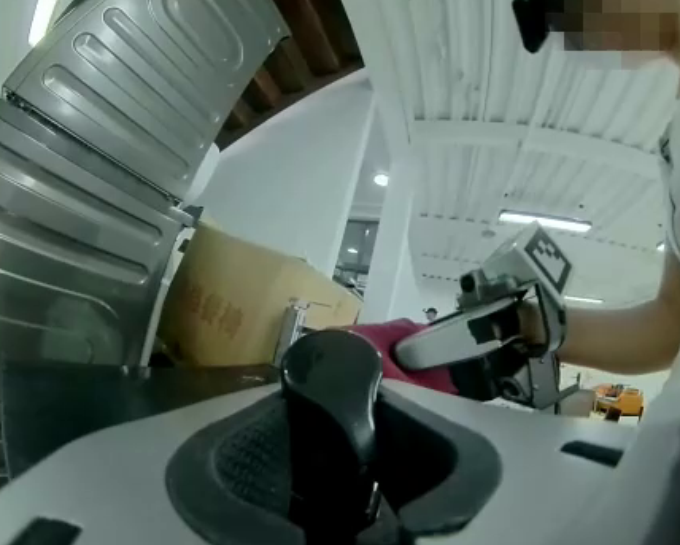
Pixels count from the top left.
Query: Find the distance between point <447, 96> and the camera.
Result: 1660mm
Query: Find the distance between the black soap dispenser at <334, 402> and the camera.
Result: 89mm
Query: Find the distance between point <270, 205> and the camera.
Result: 1496mm
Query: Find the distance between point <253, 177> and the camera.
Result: 1645mm
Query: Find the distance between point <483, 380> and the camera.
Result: 186mm
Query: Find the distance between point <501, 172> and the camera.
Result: 2335mm
